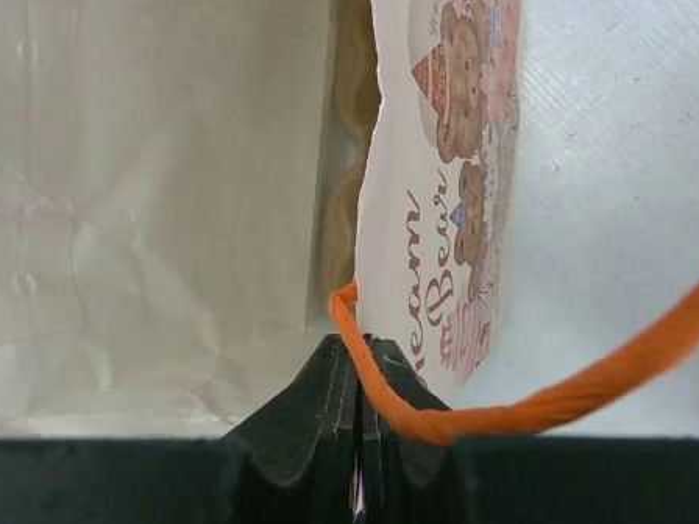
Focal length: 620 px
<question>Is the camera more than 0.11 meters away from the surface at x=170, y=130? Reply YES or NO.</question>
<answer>YES</answer>
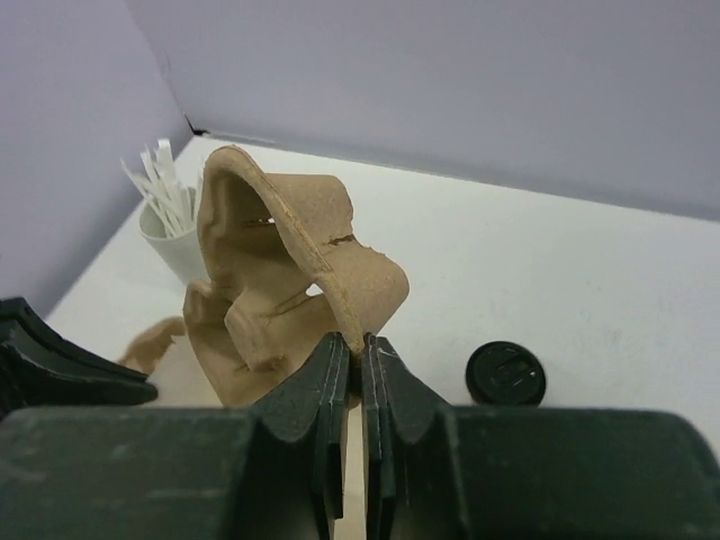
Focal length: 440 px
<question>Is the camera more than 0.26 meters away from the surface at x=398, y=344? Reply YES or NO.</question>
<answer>YES</answer>
